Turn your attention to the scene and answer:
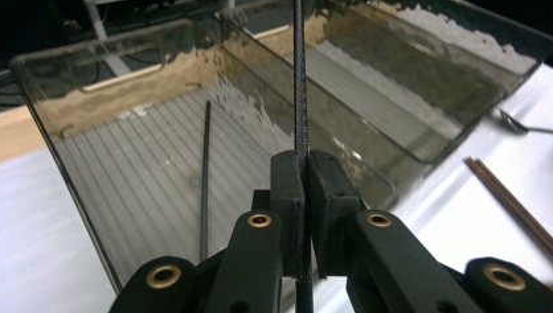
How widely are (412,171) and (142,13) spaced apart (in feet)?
6.234

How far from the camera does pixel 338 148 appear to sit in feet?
0.663

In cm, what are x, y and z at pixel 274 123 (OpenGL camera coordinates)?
(-0.2, 2.9, -25.1)

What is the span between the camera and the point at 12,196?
0.226 meters

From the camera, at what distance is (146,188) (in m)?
0.243

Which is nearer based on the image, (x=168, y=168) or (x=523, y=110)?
(x=168, y=168)

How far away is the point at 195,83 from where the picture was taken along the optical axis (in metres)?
0.332

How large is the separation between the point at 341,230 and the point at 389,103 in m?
0.318

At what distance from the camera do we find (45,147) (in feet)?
0.845

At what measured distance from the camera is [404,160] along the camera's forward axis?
8.05 inches

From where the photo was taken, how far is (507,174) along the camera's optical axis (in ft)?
1.003

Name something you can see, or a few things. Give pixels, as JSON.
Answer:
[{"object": "thin black chopstick", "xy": [299, 77]}]

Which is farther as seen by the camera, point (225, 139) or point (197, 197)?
point (225, 139)

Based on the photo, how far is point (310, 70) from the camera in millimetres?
389

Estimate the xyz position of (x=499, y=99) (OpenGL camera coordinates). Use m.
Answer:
(0.197, 0.050, -0.252)

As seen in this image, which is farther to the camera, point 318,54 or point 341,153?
point 318,54

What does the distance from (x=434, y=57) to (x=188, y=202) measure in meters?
0.312
